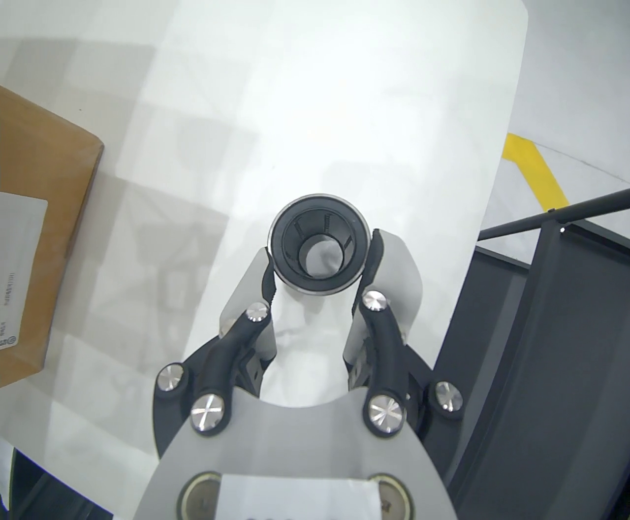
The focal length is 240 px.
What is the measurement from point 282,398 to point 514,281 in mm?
828

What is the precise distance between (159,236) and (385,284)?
19.3 cm

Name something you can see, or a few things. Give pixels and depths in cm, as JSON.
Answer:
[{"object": "black-cored metal sleeve", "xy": [320, 243], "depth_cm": 18.4}]

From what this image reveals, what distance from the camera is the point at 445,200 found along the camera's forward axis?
0.584 feet

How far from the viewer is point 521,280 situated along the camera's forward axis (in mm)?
694

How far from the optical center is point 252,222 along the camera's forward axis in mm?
190

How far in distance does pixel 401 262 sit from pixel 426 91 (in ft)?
0.55

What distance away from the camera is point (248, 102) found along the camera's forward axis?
193 mm

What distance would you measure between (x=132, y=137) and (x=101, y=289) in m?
0.14

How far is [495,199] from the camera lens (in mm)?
784

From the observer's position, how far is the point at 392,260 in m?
0.10

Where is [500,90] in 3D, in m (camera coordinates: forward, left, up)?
(0.178, -0.154, 0.130)

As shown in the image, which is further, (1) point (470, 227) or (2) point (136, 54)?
(2) point (136, 54)

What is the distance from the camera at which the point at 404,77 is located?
184 millimetres

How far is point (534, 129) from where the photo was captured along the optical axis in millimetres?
787

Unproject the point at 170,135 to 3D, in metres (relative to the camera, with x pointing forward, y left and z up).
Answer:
(0.199, 0.124, 0.100)

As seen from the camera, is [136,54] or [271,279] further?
[136,54]

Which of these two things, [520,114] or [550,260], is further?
[520,114]
